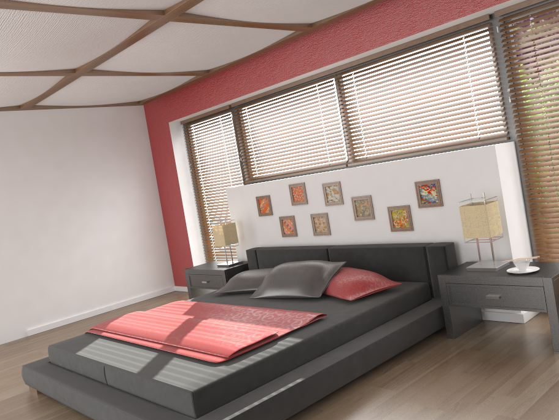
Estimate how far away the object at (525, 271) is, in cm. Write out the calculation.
Edges: (506, 271), (540, 269)
True span ≈ 20.4 cm
Span in the image = √((540 − 506)² + (271 − 269)²) = 34 px
Focal length ≈ 540 px
Distance = focal length × true span ÷ span in the image = 540 × 20.4 ÷ 34 = 324.0 cm
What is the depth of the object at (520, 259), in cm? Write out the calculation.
Edges: (505, 260), (539, 257)
True span ≈ 20.6 cm
Span in the image = √((539 − 505)² + (260 − 257)²) = 34 px
Distance = focal length × true span ÷ span in the image = 540 × 20.6 ÷ 34 = 327.2 cm
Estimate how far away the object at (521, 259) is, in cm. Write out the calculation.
Edges: (502, 261), (539, 257)
True span ≈ 22.4 cm
Span in the image = √((539 − 502)² + (261 − 257)²) = 37 px
Distance = focal length × true span ÷ span in the image = 540 × 22.4 ÷ 37 = 326.9 cm
